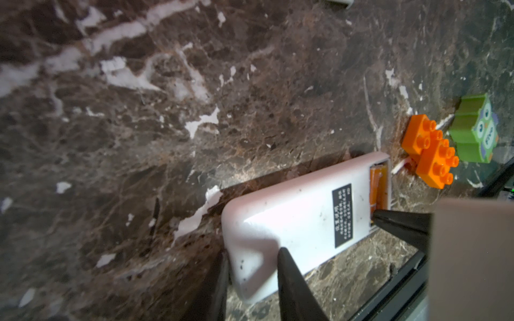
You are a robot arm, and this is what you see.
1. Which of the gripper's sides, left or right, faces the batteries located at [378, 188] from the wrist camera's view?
Right
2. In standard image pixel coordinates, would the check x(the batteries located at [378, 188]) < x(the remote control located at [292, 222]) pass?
No
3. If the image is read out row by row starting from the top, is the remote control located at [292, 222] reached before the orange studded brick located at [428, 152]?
No
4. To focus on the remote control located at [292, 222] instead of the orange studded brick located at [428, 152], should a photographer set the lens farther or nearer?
Nearer
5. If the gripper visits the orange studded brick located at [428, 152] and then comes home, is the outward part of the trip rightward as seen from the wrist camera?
Yes
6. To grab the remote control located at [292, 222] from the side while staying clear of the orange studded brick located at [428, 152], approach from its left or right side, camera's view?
Left
